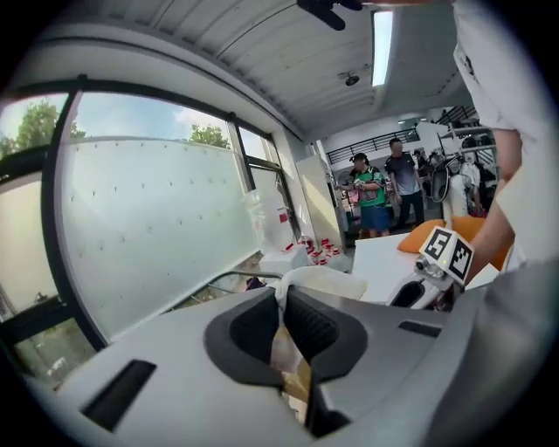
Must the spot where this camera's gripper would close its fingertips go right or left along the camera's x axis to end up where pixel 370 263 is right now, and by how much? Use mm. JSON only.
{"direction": "right", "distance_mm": 518}

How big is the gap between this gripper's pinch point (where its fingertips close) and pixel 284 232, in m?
0.830

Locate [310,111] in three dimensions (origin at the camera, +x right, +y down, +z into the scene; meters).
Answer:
(0.640, -2.307, 2.206)

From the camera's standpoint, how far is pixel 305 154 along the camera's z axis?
10.081 ft

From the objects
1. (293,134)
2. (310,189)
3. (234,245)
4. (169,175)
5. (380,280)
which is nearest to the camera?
(380,280)

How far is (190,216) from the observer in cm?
93.1

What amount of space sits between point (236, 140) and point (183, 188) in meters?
0.936

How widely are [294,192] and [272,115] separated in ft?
4.532

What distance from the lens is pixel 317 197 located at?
212.9 centimetres

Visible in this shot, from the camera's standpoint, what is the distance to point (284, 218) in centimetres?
93.7

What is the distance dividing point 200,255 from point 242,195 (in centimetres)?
80.8

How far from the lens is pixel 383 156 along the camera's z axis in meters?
4.283

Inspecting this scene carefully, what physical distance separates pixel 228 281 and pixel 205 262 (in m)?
0.318

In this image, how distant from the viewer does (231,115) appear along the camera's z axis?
1387 millimetres

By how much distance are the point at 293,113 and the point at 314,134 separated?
100.7cm

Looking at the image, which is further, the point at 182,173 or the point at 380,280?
the point at 182,173

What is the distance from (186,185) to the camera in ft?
3.051

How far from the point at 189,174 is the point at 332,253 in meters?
1.718

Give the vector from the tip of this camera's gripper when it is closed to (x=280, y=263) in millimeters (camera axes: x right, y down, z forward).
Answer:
(1, 226, 770)

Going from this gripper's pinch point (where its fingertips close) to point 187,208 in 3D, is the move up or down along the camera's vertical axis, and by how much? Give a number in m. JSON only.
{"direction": "up", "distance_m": 0.168}

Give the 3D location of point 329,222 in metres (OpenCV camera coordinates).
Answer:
(0.834, -0.007, 2.106)

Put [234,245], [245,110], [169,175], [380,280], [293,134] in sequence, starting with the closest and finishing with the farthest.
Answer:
[380,280], [169,175], [234,245], [245,110], [293,134]

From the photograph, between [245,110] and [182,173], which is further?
[245,110]

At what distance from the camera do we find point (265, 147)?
87.38 inches

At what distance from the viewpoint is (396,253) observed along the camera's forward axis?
0.628 m

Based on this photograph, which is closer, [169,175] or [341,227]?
[169,175]

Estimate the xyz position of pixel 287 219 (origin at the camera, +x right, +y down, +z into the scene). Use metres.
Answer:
(0.061, -0.023, 0.973)
